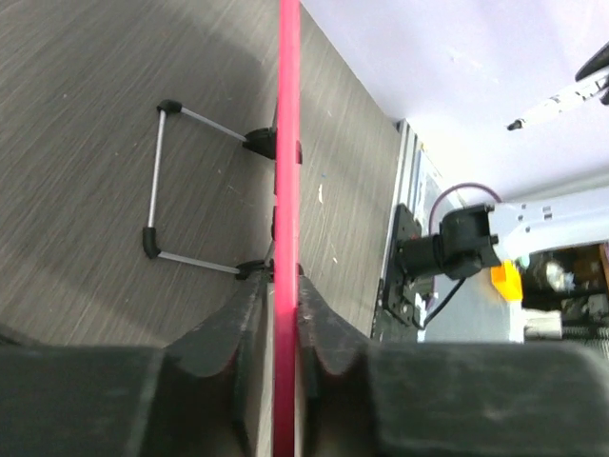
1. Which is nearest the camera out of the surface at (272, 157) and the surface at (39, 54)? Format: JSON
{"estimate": "surface at (39, 54)"}
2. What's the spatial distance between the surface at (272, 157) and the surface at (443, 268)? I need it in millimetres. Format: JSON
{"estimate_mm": 293}
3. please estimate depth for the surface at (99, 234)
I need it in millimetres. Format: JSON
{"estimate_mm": 309}
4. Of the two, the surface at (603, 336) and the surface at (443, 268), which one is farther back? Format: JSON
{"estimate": "surface at (603, 336)"}
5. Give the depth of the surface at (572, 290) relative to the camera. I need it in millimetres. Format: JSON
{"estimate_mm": 3328}
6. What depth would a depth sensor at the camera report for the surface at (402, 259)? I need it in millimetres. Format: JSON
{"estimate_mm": 633}
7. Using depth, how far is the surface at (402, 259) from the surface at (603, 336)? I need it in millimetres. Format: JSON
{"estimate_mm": 3624}
